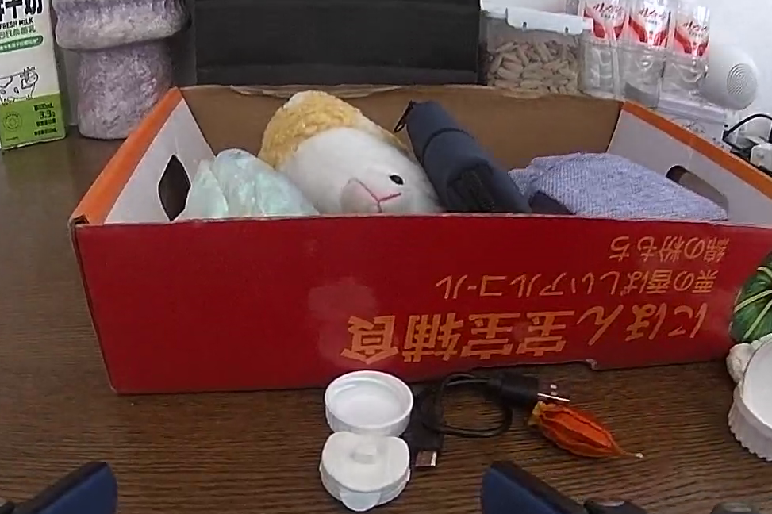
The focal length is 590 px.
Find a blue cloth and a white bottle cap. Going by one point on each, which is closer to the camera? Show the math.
Blue cloth: pixel (588, 182), depth: about 27.0 cm
White bottle cap: pixel (363, 471), depth: about 17.2 cm
Depths: 17.2 < 27.0
Closer to the camera: white bottle cap
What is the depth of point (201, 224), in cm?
17.6
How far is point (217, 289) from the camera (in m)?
0.19
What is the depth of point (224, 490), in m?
0.18
